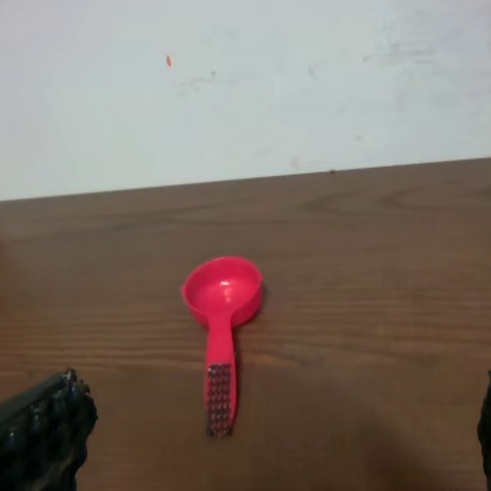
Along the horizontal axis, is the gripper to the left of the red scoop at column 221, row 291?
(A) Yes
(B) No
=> (B)
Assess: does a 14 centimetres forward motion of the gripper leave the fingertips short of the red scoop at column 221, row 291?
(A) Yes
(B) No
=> (A)
